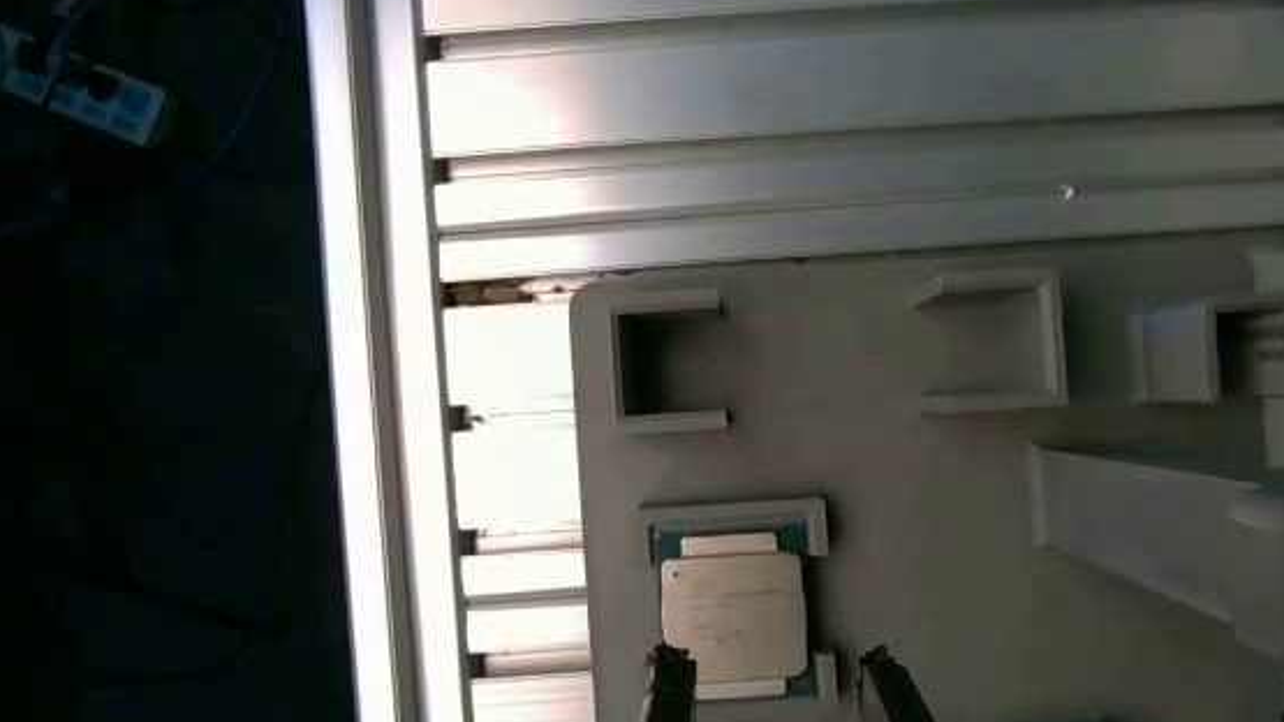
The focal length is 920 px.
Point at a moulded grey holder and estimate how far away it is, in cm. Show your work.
Pixel: (1021, 369)
Opposite edges: (986, 272), (993, 411)
Apparent span = √((993 - 986)² + (411 - 272)²) = 139 px
True span ≈ 3.8 cm
Distance = focal length · true span / apparent span = 920 · 3.8 / 139 = 25.2 cm
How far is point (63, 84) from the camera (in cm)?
111.2
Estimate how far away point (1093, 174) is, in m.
0.295
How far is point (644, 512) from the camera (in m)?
0.276
